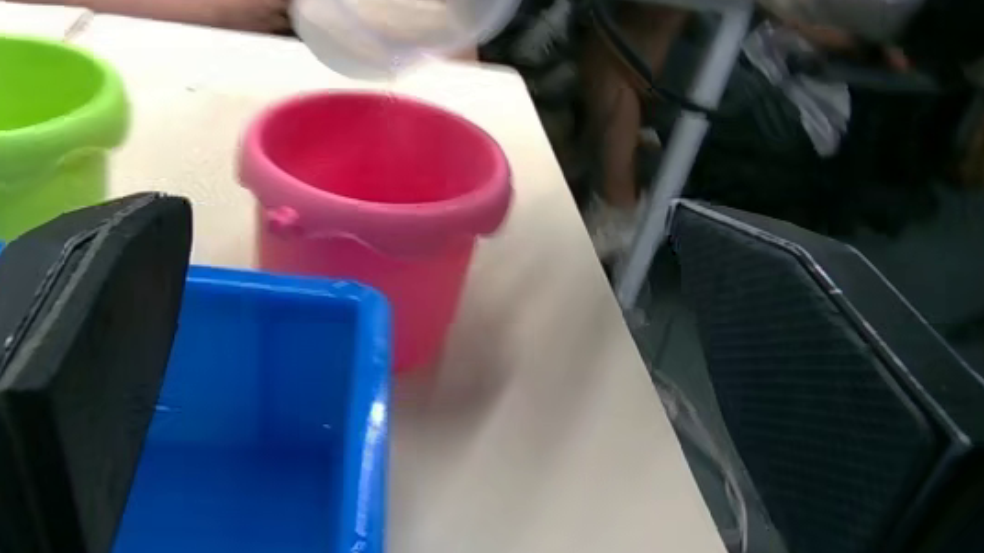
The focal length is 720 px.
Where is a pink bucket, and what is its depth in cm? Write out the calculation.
Position in the image: (346, 212)
Edges: (241, 152), (469, 263)
Apparent size = √((469 - 241)² + (263 - 152)²) = 254 px
True size ≈ 10.2 cm
Distance from the camera = focal length × true size / apparent size = 720 × 10.2 / 254 = 28.9 cm
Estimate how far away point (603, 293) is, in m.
0.409
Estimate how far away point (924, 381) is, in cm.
6.0
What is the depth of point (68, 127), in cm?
28.5
